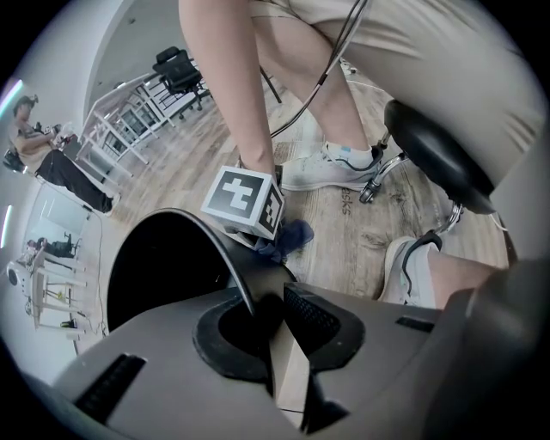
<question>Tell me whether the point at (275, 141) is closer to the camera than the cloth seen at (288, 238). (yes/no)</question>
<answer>No</answer>
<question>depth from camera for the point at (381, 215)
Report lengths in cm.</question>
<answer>The point at (381, 215) sits about 29.5 cm away.</answer>
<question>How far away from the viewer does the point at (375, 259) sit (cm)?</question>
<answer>Looks like 25.8 cm.</answer>
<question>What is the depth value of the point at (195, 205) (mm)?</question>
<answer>About 459 mm from the camera.</answer>
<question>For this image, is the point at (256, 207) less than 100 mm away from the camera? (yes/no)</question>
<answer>No</answer>
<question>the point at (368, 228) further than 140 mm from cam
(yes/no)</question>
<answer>Yes</answer>
